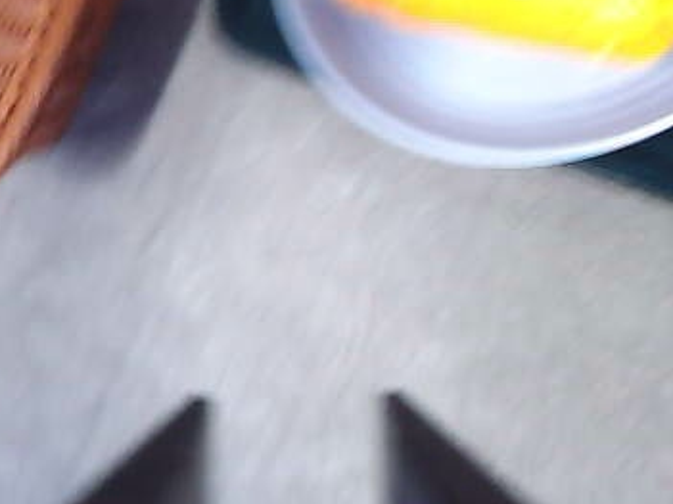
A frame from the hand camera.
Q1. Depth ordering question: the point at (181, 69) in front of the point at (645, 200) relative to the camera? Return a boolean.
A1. False

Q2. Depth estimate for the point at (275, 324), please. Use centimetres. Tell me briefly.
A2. About 34.8cm.

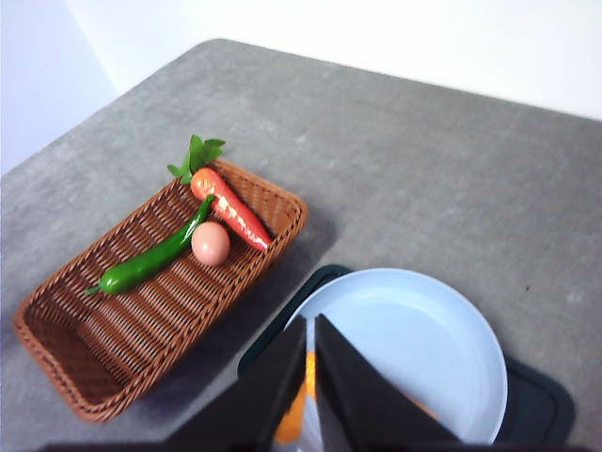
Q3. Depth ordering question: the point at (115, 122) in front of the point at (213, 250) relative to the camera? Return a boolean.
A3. False

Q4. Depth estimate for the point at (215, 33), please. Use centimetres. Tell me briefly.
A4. About 93.9cm.

